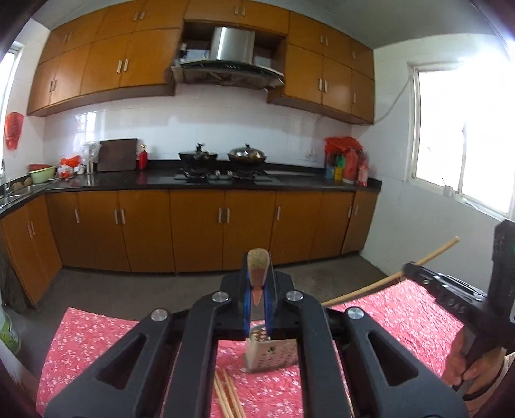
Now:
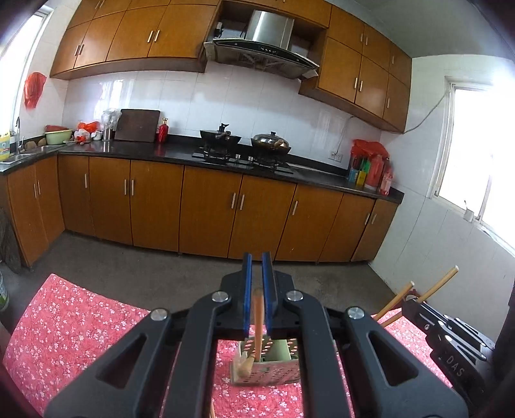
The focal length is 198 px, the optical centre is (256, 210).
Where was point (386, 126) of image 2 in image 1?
[355, 120]
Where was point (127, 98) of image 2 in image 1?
[104, 129]
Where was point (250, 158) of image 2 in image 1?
[229, 173]
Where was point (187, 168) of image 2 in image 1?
[172, 191]
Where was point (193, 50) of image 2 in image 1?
[162, 76]
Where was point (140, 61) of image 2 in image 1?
[113, 92]
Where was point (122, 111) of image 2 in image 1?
[102, 143]
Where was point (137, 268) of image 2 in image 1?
[139, 293]
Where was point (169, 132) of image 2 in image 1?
[149, 158]
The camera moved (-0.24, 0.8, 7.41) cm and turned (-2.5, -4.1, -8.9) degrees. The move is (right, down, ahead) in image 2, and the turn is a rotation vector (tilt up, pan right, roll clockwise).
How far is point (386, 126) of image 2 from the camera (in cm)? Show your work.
Match in image 1: (355, 120)
Lens distortion: too large to triangulate
Estimated depth ≈ 159.7 cm
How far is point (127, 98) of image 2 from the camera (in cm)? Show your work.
Match in image 1: (104, 129)
Lens distortion: too large to triangulate
Estimated depth ≈ 133.5 cm
